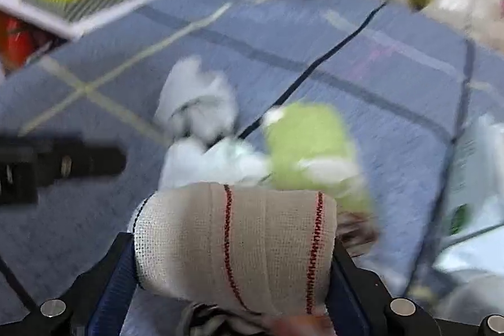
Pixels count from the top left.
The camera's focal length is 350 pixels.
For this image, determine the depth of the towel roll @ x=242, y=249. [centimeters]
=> 10.3
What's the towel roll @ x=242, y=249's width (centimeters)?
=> 4.2
